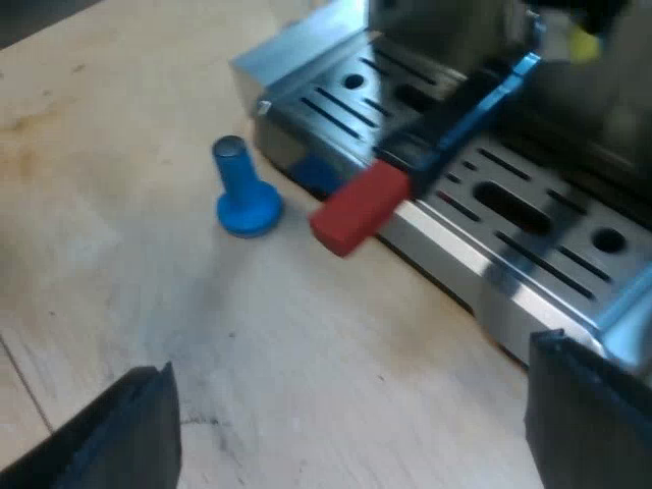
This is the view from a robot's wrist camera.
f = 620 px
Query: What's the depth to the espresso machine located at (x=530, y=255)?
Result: approximately 14 inches
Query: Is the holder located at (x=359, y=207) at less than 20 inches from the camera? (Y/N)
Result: Y
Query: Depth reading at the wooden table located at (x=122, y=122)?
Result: approximately 23 inches
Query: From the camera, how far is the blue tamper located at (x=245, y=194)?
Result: approximately 18 inches
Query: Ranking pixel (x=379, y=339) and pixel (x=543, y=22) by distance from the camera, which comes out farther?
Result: pixel (x=379, y=339)
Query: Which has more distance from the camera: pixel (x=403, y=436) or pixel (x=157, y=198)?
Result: pixel (x=157, y=198)
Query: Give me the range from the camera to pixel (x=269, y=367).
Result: approximately 16 inches
